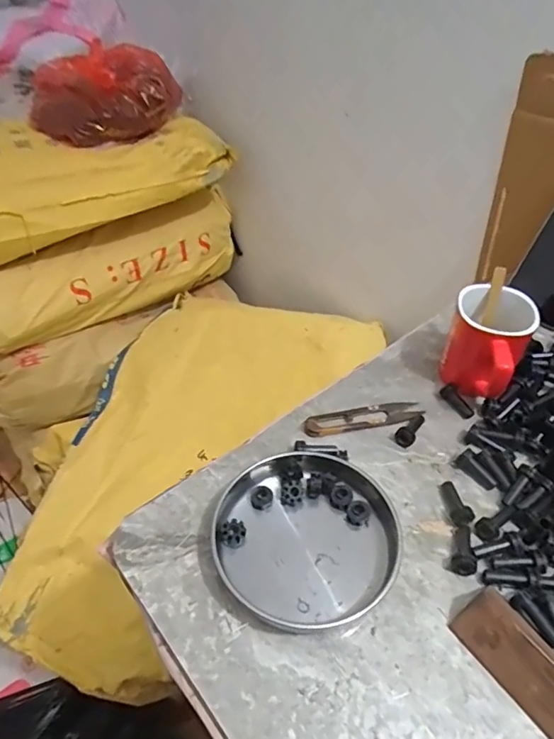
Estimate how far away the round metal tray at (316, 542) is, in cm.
40.3
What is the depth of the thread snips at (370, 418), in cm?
49.2
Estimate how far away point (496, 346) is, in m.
0.460
